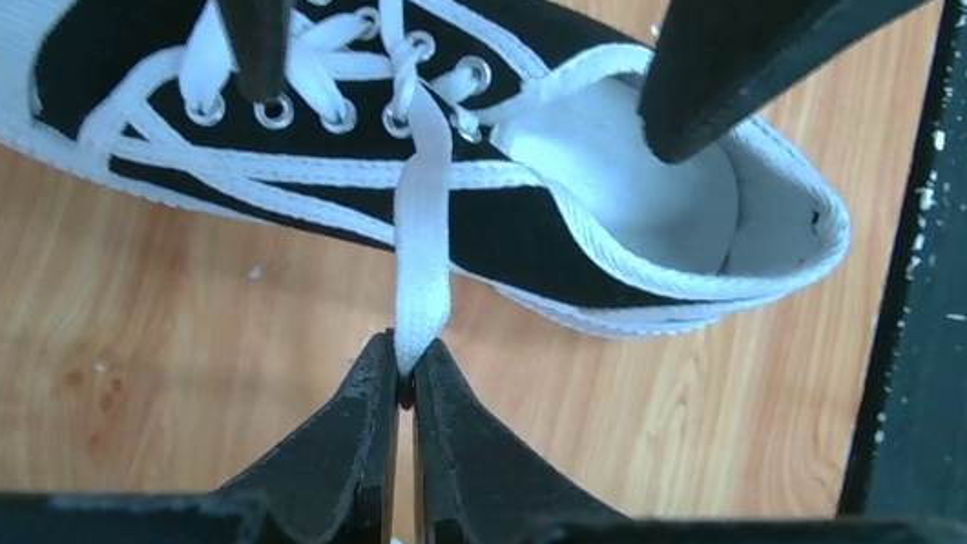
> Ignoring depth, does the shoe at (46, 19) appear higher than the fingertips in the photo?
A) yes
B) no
A
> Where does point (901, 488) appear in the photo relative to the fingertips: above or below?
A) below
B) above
A
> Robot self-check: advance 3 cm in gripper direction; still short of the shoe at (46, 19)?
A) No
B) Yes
B
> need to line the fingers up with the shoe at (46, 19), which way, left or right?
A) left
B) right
A
